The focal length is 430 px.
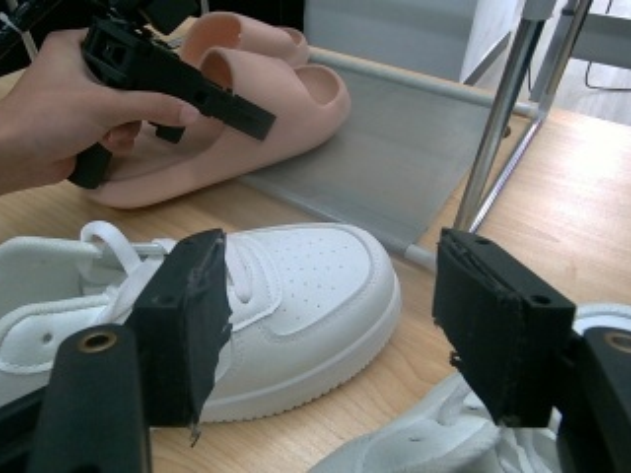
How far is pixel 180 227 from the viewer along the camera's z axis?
330 millimetres

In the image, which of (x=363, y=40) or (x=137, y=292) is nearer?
(x=137, y=292)

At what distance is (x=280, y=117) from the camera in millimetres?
350

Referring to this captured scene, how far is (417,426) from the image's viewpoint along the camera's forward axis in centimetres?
12.8

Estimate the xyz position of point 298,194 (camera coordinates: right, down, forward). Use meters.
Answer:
(-0.014, -0.035, 0.356)

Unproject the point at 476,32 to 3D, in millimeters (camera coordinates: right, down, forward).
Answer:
(617, -786, 1671)

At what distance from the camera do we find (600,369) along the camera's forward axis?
62 mm

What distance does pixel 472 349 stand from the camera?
3.46 inches

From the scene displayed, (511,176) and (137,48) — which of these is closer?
(137,48)

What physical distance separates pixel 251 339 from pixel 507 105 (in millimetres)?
165

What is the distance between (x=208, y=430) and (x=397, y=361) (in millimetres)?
111

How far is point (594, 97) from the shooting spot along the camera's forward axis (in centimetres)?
187.2

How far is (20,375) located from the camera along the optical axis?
14.2 centimetres

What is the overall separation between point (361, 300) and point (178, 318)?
0.157 metres

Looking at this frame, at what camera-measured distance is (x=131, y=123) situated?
0.277 m

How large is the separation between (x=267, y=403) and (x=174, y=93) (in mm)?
198

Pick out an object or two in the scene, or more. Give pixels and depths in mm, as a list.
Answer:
- rack post (497,129): 219 mm
